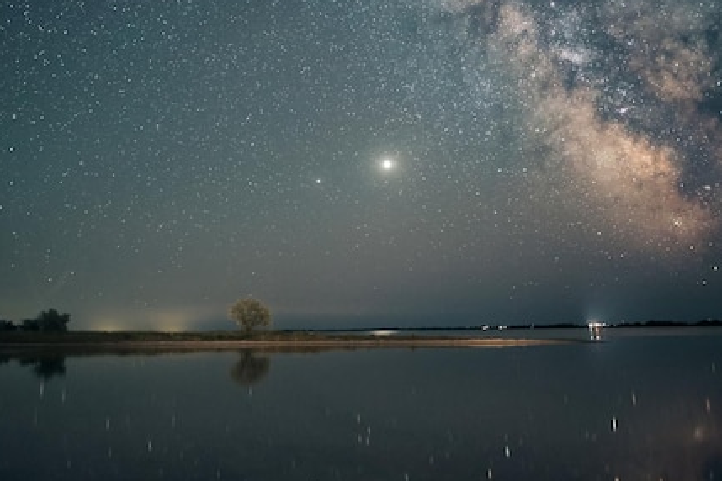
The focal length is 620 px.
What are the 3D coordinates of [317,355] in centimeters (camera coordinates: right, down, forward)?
(-422, 1124, 6078)

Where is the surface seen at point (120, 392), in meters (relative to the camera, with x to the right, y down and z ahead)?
(-11.70, 7.44, 30.77)

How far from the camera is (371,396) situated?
29.7 metres

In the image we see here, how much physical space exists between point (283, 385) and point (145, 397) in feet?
23.7

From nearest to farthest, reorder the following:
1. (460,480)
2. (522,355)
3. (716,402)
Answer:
(460,480) → (716,402) → (522,355)

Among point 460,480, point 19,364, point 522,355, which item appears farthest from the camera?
point 522,355

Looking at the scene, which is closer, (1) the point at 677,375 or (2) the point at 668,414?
(2) the point at 668,414

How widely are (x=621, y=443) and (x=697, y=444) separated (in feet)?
7.17

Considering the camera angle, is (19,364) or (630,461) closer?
(630,461)

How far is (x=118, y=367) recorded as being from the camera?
45738mm

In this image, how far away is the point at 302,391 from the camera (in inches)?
1225

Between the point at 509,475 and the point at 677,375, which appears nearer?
the point at 509,475

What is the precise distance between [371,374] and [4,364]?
29.3 meters

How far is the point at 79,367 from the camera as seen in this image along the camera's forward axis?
45.7 metres

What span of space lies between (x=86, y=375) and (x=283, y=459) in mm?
27524

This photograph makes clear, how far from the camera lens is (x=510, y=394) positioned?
1188 inches

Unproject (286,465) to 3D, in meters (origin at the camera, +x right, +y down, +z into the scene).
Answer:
(-1.87, 5.71, 15.99)

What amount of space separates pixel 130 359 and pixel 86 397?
2675cm

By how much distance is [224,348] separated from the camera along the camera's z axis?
72.6 m

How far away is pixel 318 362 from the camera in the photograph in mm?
51375

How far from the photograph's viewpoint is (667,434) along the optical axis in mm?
19654

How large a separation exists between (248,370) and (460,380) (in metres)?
14.9

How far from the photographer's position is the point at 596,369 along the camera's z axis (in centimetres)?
4480
